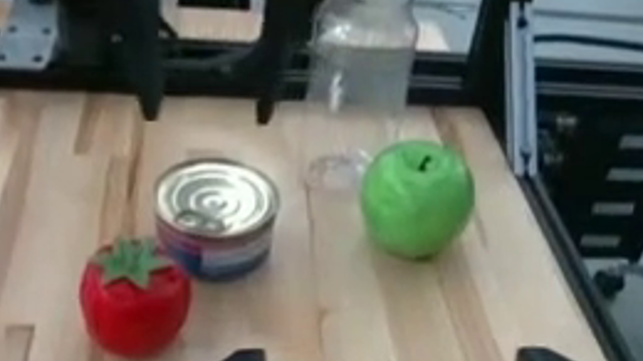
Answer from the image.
Operator: What is the depth value of the can?
A: 1968 mm B: 834 mm C: 1281 mm D: 543 mm
Robot: D
Operator: Tell me if the can would slide into a 32 mm opening without touching the sides.
A: Yes B: No
Robot: B
Operator: Range to the tomato at (132, 280)?
A: 294 mm B: 674 mm C: 1020 mm D: 445 mm
Robot: D
Operator: How wide does the hand have to open to take the tomato at (132, 280)?
A: 60 mm B: 107 mm C: 34 mm
Robot: A
